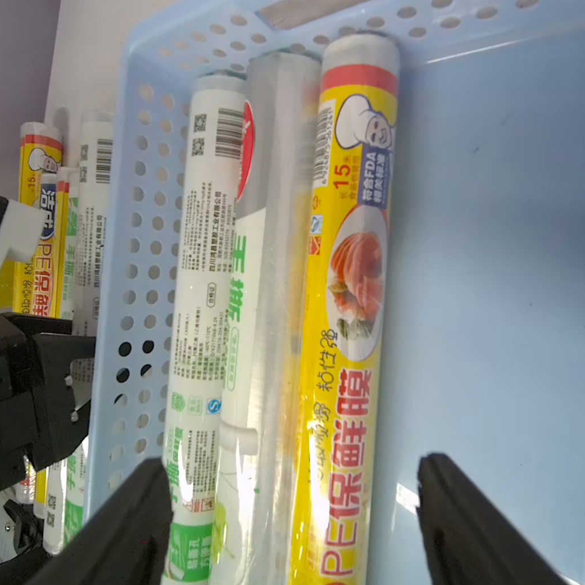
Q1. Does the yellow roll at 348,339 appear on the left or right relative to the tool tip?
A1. right

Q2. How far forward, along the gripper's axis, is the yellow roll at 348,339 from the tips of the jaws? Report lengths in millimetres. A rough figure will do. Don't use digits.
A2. eighty-one millimetres

